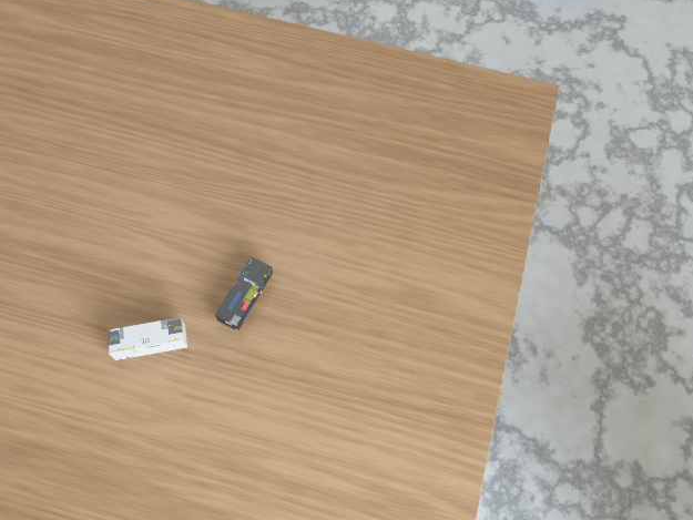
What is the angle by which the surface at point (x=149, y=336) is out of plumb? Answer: 90 deg
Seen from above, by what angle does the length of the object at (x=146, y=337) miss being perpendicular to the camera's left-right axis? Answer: 77 deg
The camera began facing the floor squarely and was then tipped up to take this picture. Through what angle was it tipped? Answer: 24 deg
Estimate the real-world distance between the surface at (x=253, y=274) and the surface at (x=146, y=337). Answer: 187mm
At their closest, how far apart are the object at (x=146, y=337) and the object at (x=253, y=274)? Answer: 50mm
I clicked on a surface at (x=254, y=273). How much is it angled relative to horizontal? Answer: 0 deg
